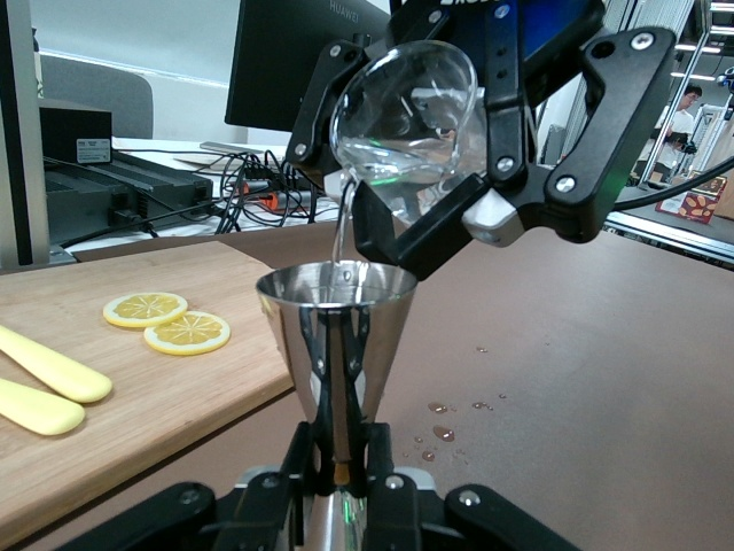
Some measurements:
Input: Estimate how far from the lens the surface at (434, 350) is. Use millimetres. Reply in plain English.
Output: The range from the camera to the surface at (434, 350) is 425mm.
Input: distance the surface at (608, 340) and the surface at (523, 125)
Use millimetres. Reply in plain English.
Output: Between the surface at (608, 340) and the surface at (523, 125), the distance is 453mm.
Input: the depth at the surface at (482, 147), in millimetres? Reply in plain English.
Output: The camera is separated from the surface at (482, 147) by 170mm.
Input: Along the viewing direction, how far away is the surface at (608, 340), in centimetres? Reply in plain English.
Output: The camera sees the surface at (608, 340) at a depth of 53cm.
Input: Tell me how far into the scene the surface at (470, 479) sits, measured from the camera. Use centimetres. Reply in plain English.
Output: From where the picture was taken, the surface at (470, 479) is about 28cm away.
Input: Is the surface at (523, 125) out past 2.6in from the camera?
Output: yes
